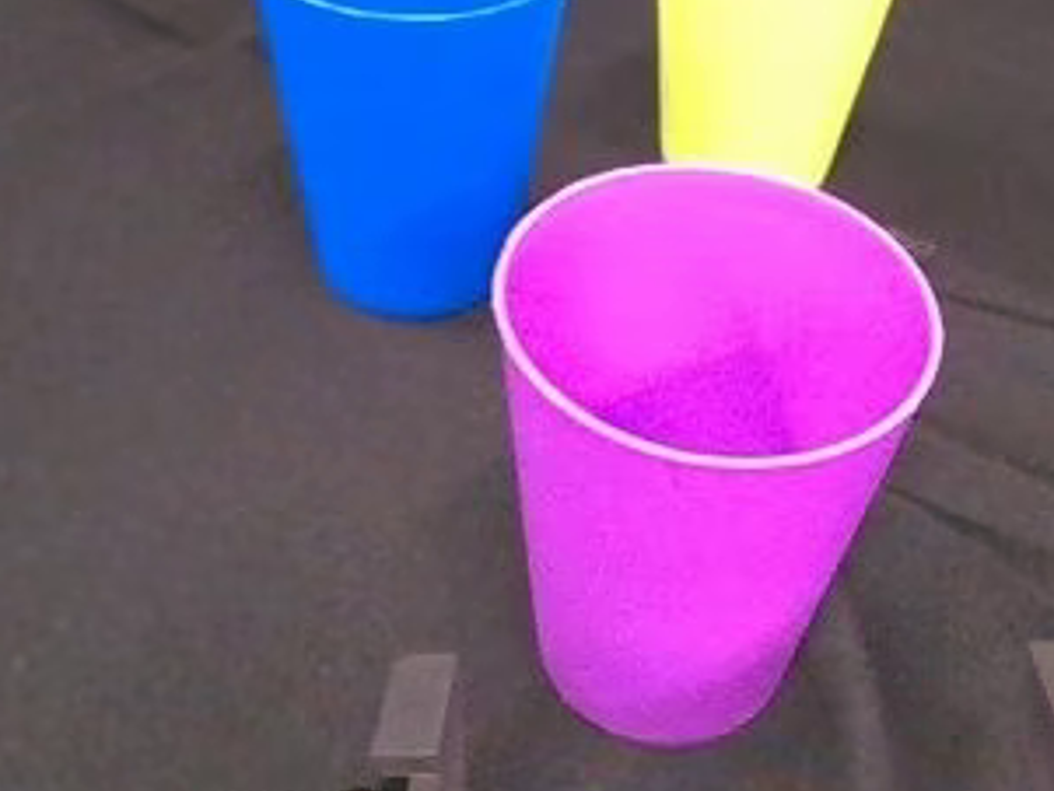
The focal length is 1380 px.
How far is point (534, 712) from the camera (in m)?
0.233
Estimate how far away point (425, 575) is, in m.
0.252
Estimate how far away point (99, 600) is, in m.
0.241
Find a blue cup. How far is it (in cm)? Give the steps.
Position in the image: (411, 82)
Opposite edges: (271, 65), (543, 118)
Size in the image = √((543 − 271)² + (118 − 65)²) = 277 px
True size ≈ 5.4 cm
Distance from the camera = focal length × true size ÷ size in the image = 1380 × 5.4 ÷ 277 = 26.9 cm
